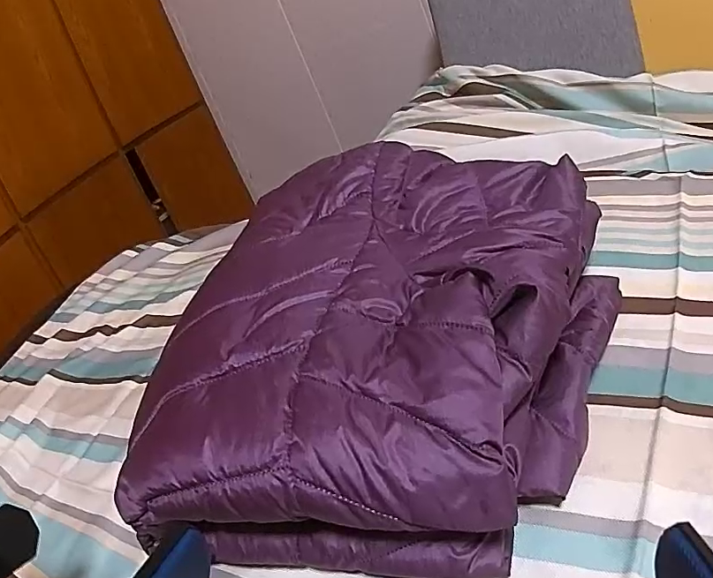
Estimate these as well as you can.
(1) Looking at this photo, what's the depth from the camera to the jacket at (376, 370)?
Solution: around 206 mm
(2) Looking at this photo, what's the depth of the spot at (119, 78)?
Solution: around 1466 mm
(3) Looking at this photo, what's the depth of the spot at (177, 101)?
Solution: around 1658 mm
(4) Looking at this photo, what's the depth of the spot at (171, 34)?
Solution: around 1632 mm
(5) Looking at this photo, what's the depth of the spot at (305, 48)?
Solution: around 1508 mm
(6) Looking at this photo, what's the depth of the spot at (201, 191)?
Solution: around 1743 mm
